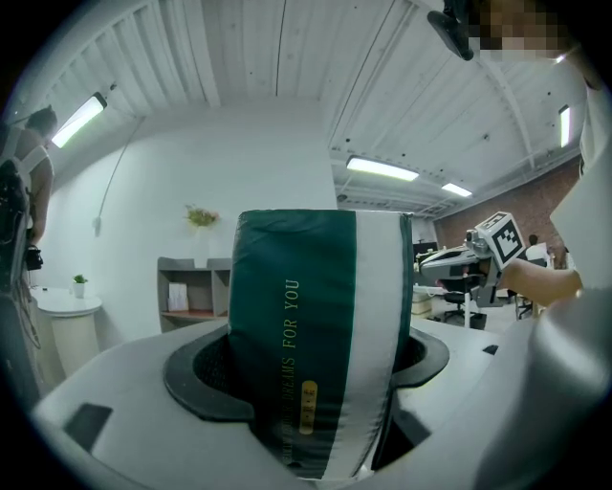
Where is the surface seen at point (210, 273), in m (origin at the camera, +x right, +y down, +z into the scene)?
(-0.512, 0.151, 0.672)

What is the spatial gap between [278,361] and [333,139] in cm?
216.2

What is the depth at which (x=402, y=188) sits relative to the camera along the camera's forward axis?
9.214 feet

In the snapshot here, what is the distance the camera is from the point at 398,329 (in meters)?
0.070

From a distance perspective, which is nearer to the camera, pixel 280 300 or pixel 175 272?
pixel 280 300

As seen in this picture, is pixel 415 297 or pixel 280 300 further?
pixel 415 297

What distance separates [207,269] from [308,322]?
666 millimetres

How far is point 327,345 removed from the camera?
0.073m

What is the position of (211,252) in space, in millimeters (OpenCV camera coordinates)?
(-515, 40, 691)

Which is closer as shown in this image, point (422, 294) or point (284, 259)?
point (284, 259)

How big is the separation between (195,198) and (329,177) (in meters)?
0.862

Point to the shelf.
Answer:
(189,287)

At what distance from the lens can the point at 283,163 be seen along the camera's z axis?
0.869m

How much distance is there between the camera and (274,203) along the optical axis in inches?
31.81

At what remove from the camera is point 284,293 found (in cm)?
7.7

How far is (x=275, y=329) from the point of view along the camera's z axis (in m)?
0.074

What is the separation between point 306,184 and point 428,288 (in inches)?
102.56

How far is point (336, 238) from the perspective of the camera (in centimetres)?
7.9
